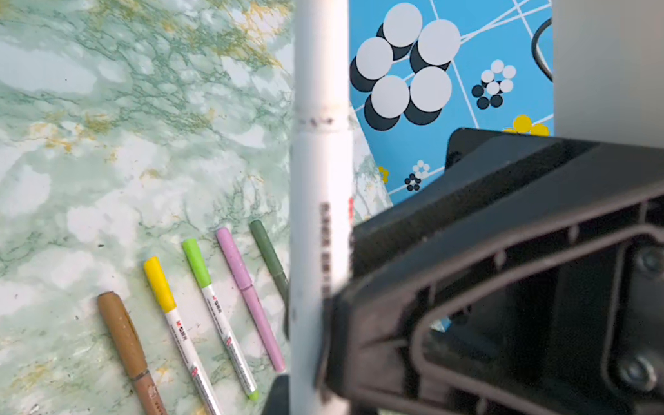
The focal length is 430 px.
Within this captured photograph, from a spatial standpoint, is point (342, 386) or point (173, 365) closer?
point (342, 386)

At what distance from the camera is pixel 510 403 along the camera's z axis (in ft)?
0.267

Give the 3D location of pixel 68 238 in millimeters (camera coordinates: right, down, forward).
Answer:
(-186, 19, 306)

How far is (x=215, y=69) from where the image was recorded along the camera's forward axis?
19.83 inches

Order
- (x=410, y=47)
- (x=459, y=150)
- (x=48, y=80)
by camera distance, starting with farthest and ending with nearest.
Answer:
(x=410, y=47) > (x=48, y=80) > (x=459, y=150)

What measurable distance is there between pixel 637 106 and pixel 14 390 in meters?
0.323

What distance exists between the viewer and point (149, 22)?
0.435 m

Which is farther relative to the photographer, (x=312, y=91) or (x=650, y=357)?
(x=650, y=357)

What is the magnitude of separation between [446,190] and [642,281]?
42mm

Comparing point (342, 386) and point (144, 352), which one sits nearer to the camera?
point (342, 386)

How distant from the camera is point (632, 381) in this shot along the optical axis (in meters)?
0.094

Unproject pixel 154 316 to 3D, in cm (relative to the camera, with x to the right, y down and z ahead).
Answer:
(-13.7, 7.7, 34.4)

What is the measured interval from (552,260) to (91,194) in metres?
0.335

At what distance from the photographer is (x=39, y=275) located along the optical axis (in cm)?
28.4

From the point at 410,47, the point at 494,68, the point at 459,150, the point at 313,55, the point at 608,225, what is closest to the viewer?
the point at 313,55

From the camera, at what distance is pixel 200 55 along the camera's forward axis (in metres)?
0.486

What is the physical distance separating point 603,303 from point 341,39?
0.075 meters

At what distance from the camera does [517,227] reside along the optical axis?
77 millimetres

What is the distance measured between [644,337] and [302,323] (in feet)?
0.237

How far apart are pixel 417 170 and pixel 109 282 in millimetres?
596

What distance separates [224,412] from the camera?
372mm

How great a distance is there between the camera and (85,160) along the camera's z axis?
333 millimetres

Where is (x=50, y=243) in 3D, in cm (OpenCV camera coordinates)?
(-19.2, 2.1, 29.5)
